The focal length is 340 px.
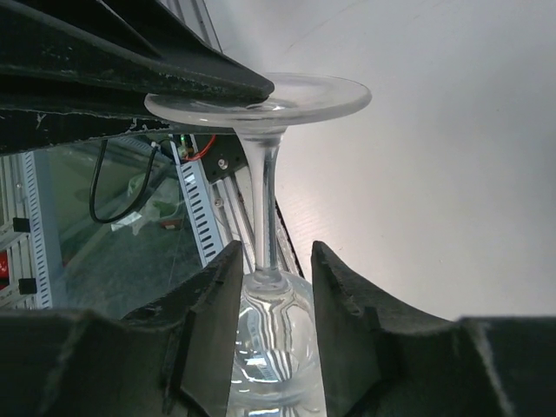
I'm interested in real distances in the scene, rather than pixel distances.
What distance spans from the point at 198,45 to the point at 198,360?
0.344ft

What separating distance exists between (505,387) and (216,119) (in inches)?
3.72

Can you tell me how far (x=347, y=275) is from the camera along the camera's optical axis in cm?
10.2

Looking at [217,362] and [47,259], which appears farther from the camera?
[47,259]

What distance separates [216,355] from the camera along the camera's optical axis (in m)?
0.083

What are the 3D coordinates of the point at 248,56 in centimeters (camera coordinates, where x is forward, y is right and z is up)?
(47.3, -4.5, 21.2)

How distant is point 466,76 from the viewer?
1.136 feet

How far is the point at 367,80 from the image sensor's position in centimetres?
39.2

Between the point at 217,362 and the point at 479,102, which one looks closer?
the point at 217,362

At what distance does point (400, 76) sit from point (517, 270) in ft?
0.754

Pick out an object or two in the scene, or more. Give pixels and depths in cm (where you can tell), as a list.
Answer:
- bowl (276,334)
- stem (265,202): 12.3 cm

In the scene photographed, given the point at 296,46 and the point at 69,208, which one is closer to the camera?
the point at 296,46

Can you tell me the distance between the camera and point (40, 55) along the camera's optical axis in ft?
0.267

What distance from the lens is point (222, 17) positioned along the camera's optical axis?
0.506 m

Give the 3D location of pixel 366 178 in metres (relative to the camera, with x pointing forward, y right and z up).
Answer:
(0.377, 0.095, 0.033)

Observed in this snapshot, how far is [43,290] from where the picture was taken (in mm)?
606

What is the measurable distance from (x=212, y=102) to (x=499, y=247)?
314mm

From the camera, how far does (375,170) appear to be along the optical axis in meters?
0.374
